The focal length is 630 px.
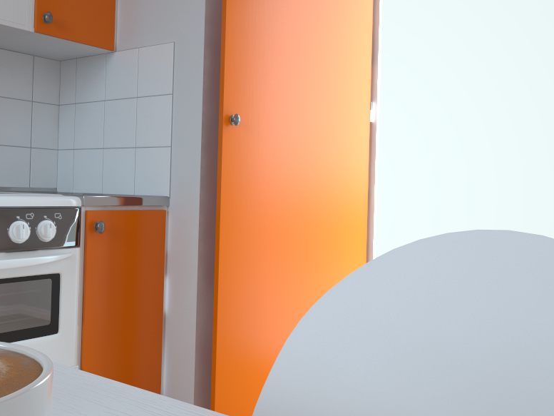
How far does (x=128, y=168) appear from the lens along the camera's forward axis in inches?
93.2

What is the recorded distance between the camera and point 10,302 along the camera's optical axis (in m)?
1.77

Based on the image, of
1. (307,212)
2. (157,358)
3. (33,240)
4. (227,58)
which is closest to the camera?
(33,240)

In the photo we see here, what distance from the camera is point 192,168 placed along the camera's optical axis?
2.18 metres

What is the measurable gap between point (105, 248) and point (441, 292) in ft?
5.55

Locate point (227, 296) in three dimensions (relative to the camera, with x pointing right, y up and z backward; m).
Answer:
(-0.16, -0.30, -2.12)

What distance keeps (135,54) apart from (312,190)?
0.85 meters

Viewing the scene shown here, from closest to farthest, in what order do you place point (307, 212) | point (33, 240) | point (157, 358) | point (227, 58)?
point (33, 240) → point (227, 58) → point (157, 358) → point (307, 212)

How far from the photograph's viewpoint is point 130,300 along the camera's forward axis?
212 cm

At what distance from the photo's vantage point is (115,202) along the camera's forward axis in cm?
205

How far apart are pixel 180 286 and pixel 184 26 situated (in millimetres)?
913

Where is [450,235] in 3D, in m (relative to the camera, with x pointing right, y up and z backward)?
(0.13, -0.02, -0.49)

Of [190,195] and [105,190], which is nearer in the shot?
[190,195]

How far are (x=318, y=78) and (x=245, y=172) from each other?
0.55m

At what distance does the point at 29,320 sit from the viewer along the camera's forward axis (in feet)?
5.98

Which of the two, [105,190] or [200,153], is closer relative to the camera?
[200,153]

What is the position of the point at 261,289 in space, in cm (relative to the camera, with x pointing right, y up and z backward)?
(-6, -29, -225)

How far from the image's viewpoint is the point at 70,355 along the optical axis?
6.35 feet

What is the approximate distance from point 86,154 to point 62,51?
0.41 meters

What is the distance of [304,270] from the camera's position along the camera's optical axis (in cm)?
243

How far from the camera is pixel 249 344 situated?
2212mm

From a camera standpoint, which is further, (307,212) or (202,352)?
(307,212)

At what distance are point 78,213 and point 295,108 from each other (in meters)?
0.88
